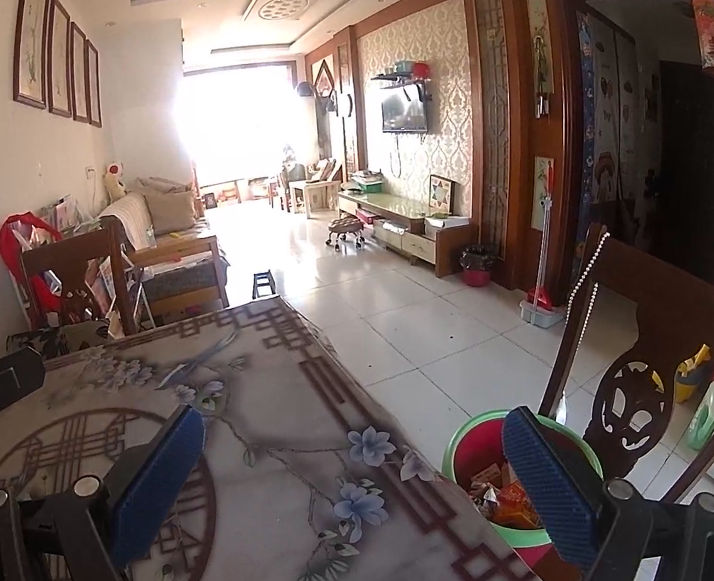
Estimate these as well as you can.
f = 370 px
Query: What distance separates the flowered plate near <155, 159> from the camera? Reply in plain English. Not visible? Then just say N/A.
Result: N/A
